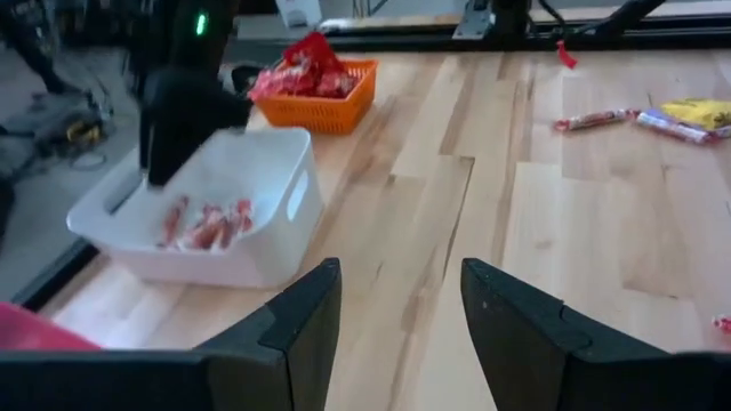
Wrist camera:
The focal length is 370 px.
I'd like the distance from the camera to the spot at pixel x=565, y=262.
Answer: 11.8 inches
Can you see whether the spot at pixel x=214, y=329 or the spot at pixel x=267, y=30 is farther from the camera?
Answer: the spot at pixel x=267, y=30
Can you tell how far the spot at pixel x=105, y=121 is from the camera?
Answer: 107.9 inches
Checking: how far is the spot at pixel x=698, y=30 from my camera right now?
Answer: 19.7 inches
What depth would a depth sensor at the camera report for the spot at pixel x=234, y=78?
Answer: 25.1 inches
depth from camera for the spot at pixel x=57, y=277
Answer: 14.4 inches
how far is the spot at pixel x=105, y=121 from the spot at pixel x=267, y=30 in real life
Answer: 68.8 inches
